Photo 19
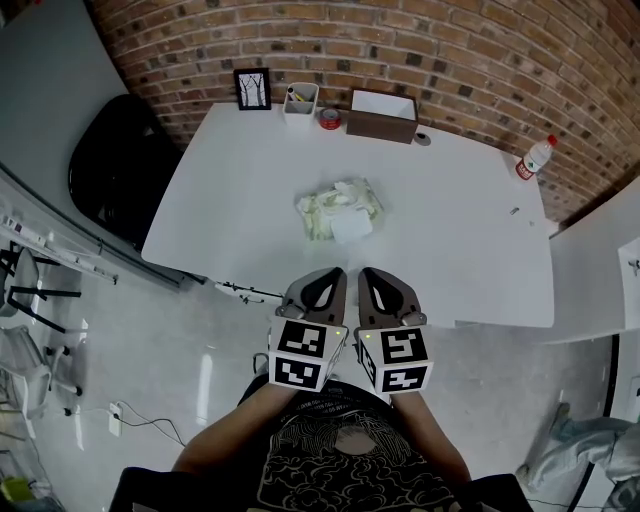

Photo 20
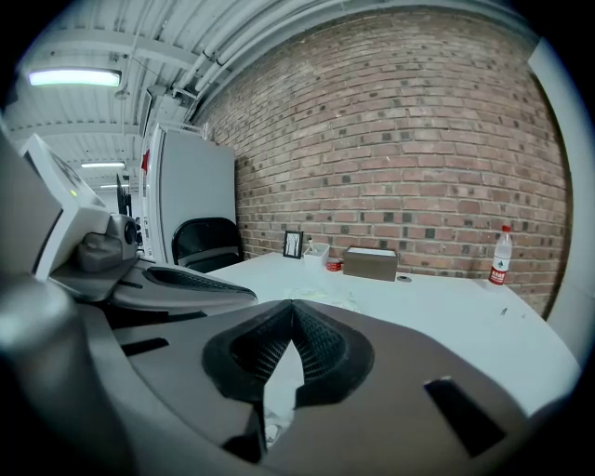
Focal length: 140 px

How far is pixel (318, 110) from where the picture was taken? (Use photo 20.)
Approx. 59.8 centimetres.
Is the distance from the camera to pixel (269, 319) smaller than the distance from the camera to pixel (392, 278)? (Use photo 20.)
Yes.
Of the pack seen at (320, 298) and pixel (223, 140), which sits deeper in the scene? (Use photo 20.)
Pixel (223, 140).
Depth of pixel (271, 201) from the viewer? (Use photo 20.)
Approx. 84.7 centimetres.
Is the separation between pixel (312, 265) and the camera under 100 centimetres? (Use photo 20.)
Yes.
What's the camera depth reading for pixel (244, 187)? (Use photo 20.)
Approx. 96.7 centimetres.
